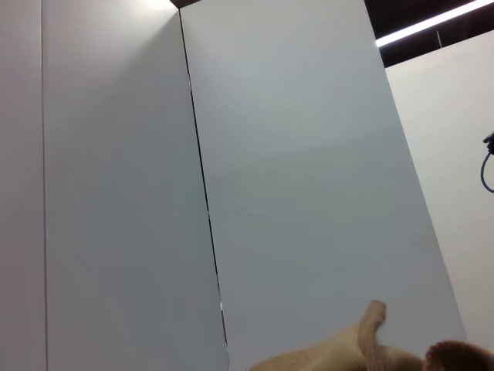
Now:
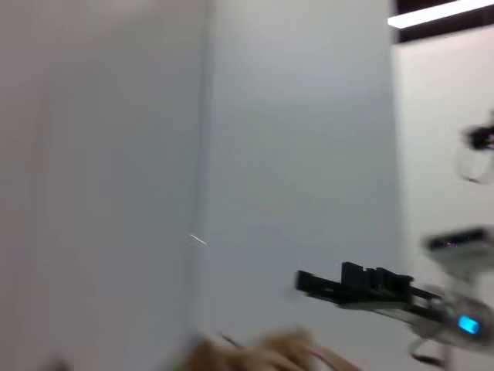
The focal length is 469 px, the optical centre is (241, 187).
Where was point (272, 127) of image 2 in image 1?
[270, 182]
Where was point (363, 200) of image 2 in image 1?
[382, 248]
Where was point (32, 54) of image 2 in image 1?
[15, 149]
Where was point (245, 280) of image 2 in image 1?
[267, 353]
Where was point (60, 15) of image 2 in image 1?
[40, 101]
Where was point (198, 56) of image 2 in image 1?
[182, 119]
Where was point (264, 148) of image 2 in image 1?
[265, 205]
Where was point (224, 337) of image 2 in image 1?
out of view
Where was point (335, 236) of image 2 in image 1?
[359, 292]
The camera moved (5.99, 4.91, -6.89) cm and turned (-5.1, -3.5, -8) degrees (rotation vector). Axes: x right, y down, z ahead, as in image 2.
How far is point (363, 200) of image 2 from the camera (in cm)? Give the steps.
Same point in image 1: (382, 248)
Lens distortion: small
Without the rotation = (382, 248) rotated by (5.1, 3.5, 8) degrees = (405, 228)
Parallax in x = 405 - 363 = 42 px
Pixels from centre = 405 - 241 = 164 px
Depth = (focal length * move right - pixels from centre * move ahead) / parallax = (469 * 5.99 - 164 * (-6.89)) / 42 = (2809.31 - (-1129.96)) / 42 = 3939.27 / 42 = 93.8 cm
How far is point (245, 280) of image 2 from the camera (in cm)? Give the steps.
Same point in image 1: (267, 353)
Lens distortion: small
Without the rotation = (267, 353) rotated by (5.1, 3.5, 8) degrees = (275, 312)
Parallax in y = 312 - 280 = 32 px
Pixels from centre = 312 - 187 = 125 px
Depth = (focal length * move down - pixels from centre * move ahead) / parallax = (469 * 4.91 - 125 * (-6.89)) / 32 = (2302.79 - (-861.25)) / 32 = 3164.04 / 32 = 98.9 cm
